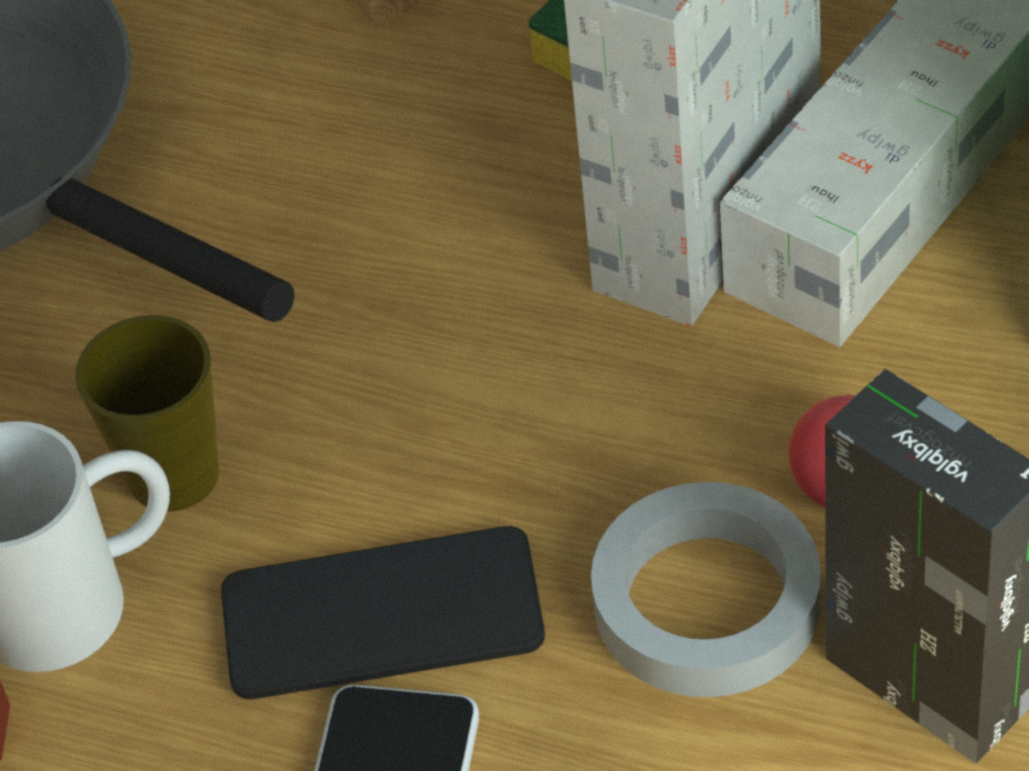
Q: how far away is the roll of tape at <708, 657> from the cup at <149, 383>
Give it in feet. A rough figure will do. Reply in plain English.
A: 1 foot
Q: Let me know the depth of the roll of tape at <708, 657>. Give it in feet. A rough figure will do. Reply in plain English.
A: 4 feet from the camera.
